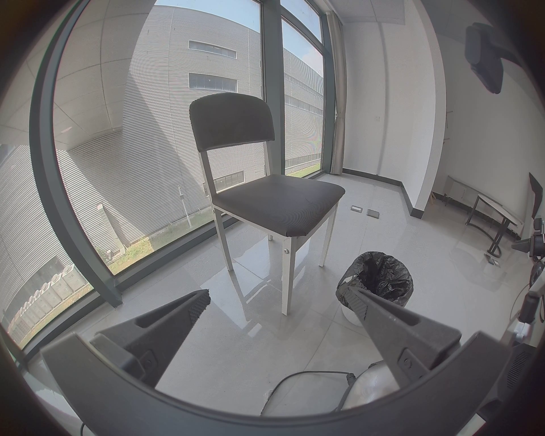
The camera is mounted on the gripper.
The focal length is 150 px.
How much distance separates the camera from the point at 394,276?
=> 437 mm
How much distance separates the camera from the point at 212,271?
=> 756 mm
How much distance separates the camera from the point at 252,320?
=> 530 mm
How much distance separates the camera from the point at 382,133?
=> 1827 mm
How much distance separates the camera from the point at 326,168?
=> 2438 mm
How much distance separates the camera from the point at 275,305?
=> 591 mm
